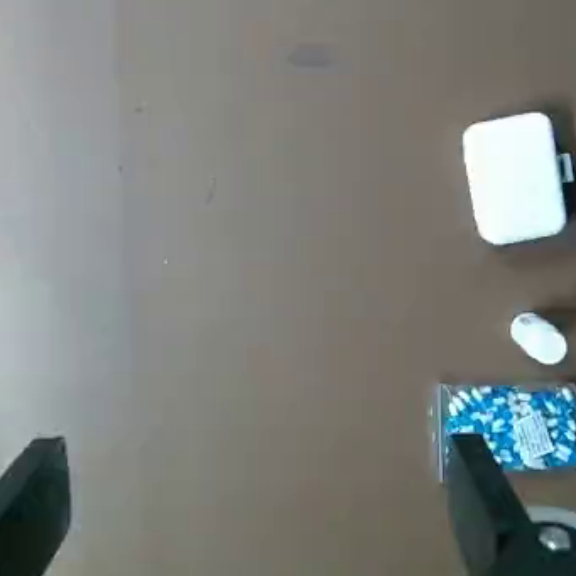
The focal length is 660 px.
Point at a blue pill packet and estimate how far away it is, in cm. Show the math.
Location: (531, 428)
Opposite edges: (510, 385), (513, 470)
Span in pixels = √((513 - 510)² + (470 - 385)²) = 85 px
Actual span ≈ 8.0 cm
Distance from the camera = focal length × actual span / span in pixels = 660 × 8.0 / 85 = 62.1 cm
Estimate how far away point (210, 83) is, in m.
0.59
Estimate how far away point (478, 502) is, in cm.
11.3
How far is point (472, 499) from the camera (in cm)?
12.0
